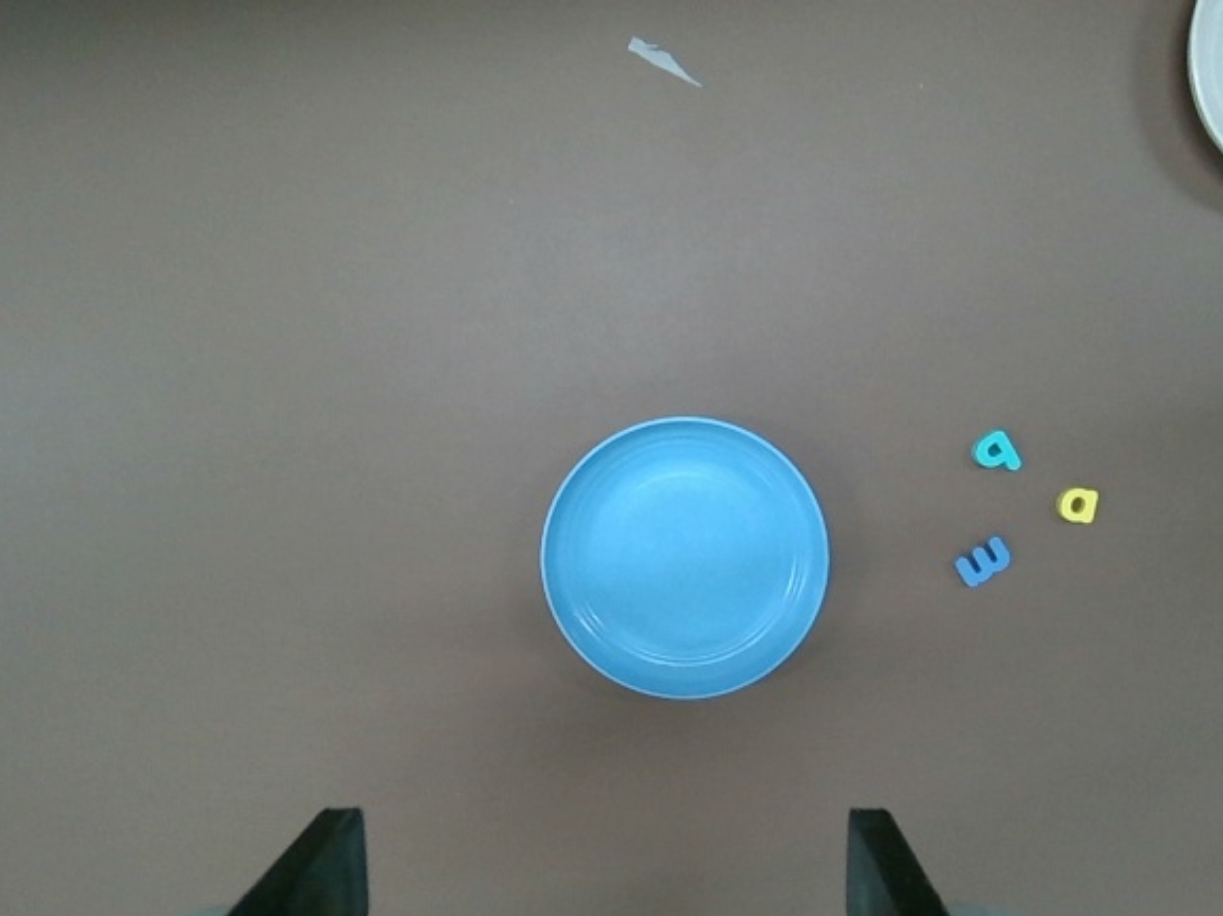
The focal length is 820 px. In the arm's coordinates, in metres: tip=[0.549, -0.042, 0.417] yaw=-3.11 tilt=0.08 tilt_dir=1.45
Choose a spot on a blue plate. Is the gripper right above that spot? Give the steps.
Blue plate: pixel (682, 555)
Going straight down, the gripper lands at: (653, 504)
Offset right in the picture ≈ 0.020 m
Offset up in the picture ≈ -0.036 m
Picture right, in the arm's axes = (cos(yaw), sin(yaw)) = (cos(-3.11), sin(-3.11)) = (-1.000, -0.032)
Picture up, in the arm's axes = (-sin(yaw), cos(yaw)) = (0.032, -1.000)
Move = offset right × picture right + offset up × picture up = 0.020 × (-1.000, -0.032) + (-0.036) × (0.032, -1.000) = (-0.021, 0.035) m
New position = tip + move = (0.549, -0.042) + (-0.021, 0.035) = (0.528, -0.007) m
Length of the move = √((-0.021)² + 0.035²) = 0.041 m
Lined up (within 0.02 m)? 0.041 ≥ 0.02, so no
